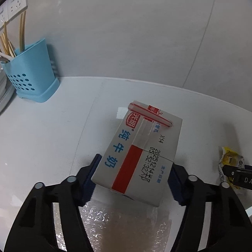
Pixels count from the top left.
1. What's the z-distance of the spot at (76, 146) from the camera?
It's roughly 17.6 centimeters from the lens.
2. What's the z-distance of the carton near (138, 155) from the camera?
It's roughly 6.5 centimeters from the lens.
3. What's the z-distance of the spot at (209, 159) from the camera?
It's roughly 16.9 centimeters from the lens.
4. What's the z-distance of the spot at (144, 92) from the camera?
It's roughly 24.3 centimeters from the lens.
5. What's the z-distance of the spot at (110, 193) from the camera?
It's roughly 14.1 centimeters from the lens.
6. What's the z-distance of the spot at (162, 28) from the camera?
It's roughly 15.1 centimeters from the lens.
